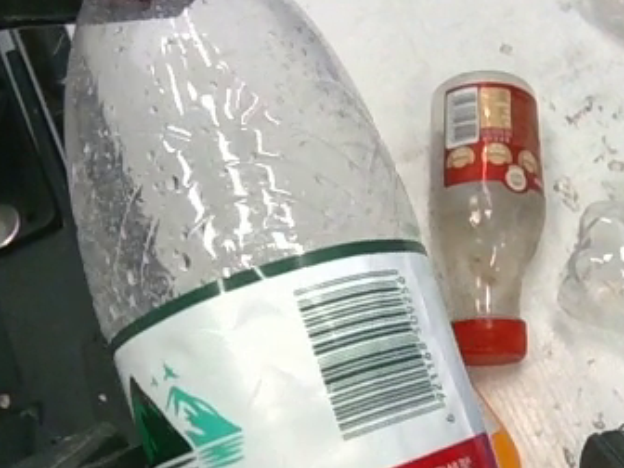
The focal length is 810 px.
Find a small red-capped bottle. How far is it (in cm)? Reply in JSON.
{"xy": [485, 205], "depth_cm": 39.7}
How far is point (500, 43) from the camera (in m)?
0.48
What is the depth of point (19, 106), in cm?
49.5
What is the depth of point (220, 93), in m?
0.14
